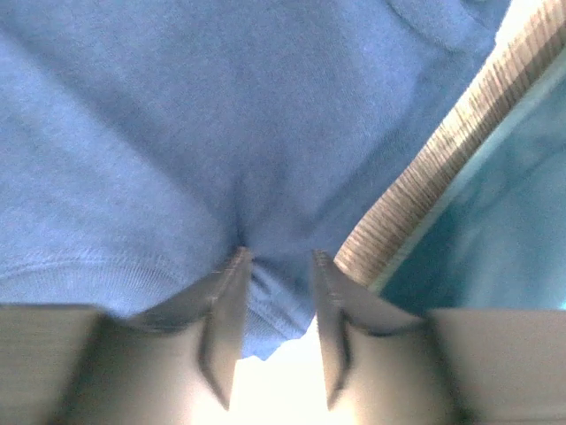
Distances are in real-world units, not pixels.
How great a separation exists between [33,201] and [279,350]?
0.458 ft

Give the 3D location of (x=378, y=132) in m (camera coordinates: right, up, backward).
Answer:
(0.040, 0.034, -0.148)

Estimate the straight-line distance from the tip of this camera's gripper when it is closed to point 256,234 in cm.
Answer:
1.2

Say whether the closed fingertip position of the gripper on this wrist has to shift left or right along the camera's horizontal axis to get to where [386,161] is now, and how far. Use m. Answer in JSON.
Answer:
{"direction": "right", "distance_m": 0.049}

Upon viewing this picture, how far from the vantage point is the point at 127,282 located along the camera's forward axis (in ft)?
0.451

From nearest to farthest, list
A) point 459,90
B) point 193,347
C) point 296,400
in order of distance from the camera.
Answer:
point 193,347 → point 459,90 → point 296,400

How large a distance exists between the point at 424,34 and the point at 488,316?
0.132m

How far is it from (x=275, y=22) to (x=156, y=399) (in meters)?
0.111

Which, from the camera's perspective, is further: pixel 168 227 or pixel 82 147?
pixel 168 227

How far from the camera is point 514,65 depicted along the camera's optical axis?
15.1 centimetres

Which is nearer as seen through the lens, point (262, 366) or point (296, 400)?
point (262, 366)

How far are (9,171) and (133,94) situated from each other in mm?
44

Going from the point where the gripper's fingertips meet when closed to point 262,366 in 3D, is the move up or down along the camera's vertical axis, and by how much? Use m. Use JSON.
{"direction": "down", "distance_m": 0.071}

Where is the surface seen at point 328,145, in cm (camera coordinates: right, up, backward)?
(1.8, 2.7, -14.2)

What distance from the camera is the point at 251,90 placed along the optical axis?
122mm

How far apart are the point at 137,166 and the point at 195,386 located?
0.252ft

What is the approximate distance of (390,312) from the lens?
0.077 m

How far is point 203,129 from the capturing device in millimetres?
122

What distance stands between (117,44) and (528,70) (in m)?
0.166

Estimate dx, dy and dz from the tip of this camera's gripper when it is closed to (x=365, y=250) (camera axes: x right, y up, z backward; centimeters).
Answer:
(4.4, -0.1, -2.4)

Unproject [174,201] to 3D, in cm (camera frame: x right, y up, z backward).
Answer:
(-4.1, 0.4, -12.8)

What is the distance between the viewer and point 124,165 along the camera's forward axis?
11.6 centimetres

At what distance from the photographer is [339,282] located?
10.1cm

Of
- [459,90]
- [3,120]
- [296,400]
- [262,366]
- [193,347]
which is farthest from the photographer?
[296,400]

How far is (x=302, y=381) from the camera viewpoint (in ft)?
0.743

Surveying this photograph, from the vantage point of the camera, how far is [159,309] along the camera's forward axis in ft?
0.257
